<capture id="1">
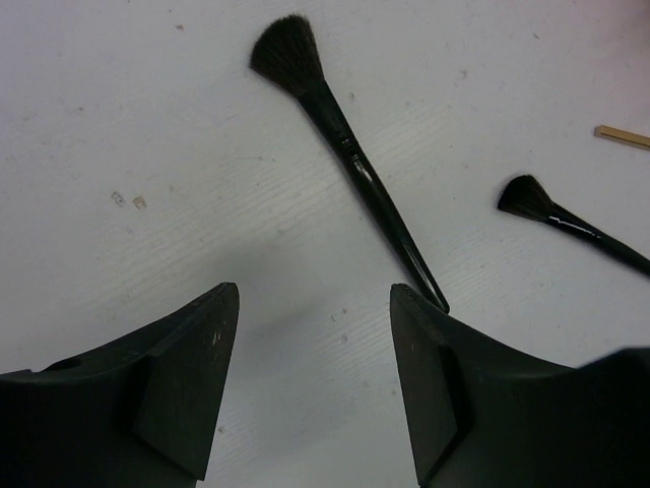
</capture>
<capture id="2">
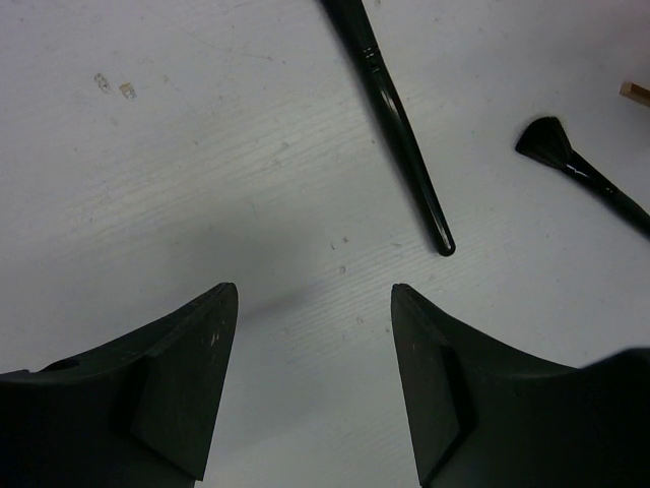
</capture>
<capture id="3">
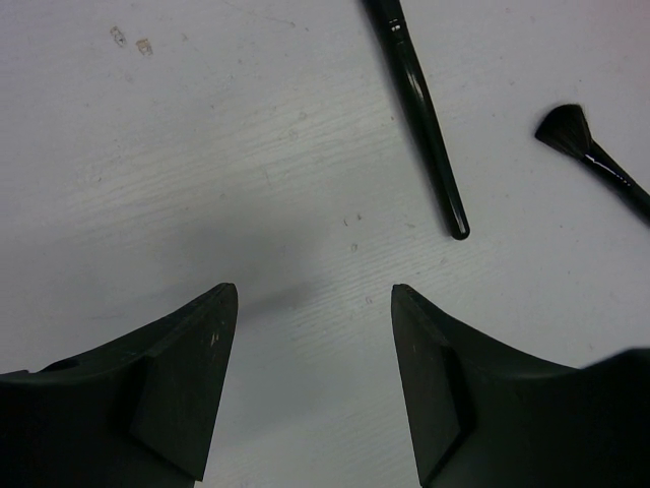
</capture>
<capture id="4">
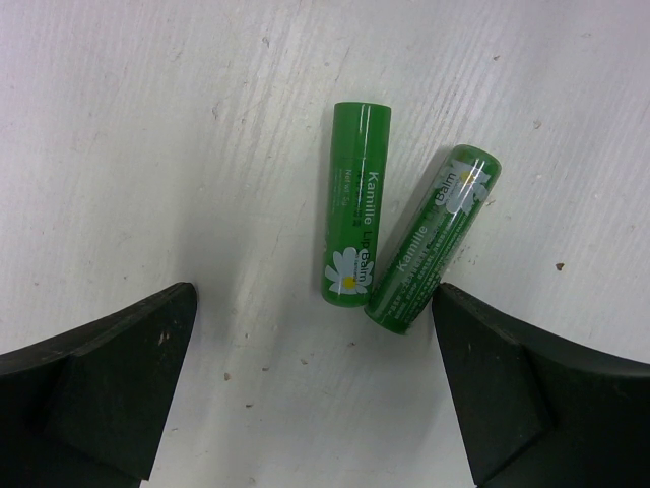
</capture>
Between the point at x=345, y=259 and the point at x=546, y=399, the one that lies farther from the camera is the point at x=345, y=259.
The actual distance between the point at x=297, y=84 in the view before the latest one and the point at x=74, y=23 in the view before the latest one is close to 0.097 metres.
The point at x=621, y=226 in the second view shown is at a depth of 0.258 metres.
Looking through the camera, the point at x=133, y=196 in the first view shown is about 0.209 metres away.
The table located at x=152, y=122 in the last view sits 0.137 metres from the camera.
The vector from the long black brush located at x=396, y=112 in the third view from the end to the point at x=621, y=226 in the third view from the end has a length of 0.176 metres.
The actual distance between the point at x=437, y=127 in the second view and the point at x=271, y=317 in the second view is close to 0.138 metres.
